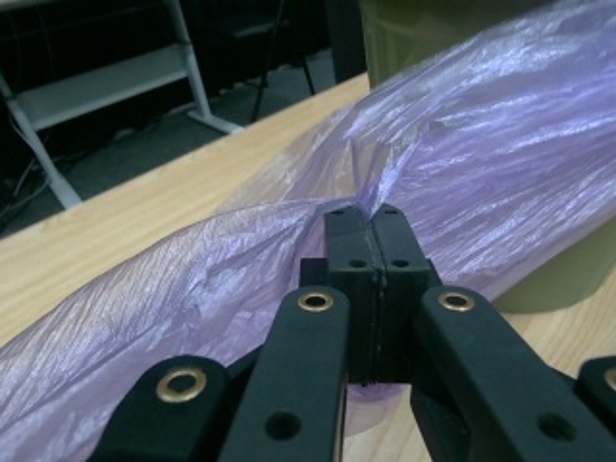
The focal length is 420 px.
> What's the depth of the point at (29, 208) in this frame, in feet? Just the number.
5.6
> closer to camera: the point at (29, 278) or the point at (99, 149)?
point at (29, 278)
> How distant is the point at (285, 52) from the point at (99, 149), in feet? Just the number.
3.9
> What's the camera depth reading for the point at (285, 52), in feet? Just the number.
8.2
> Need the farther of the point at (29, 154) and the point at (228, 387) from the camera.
point at (29, 154)
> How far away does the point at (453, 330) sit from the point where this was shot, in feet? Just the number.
0.2
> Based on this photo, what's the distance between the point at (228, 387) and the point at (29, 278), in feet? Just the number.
1.2
